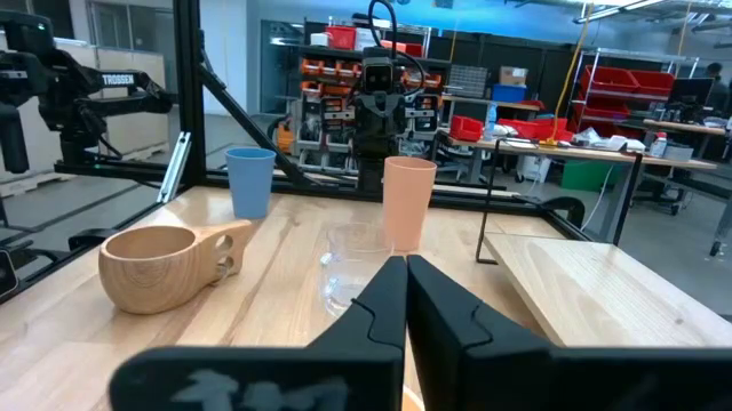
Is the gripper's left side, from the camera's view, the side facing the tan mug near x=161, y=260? yes
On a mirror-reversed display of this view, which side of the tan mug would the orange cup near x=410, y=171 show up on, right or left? left
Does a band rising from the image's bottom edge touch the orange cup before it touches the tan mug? no
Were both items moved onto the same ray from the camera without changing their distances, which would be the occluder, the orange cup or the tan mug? the tan mug
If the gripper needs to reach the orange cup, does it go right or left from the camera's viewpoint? right
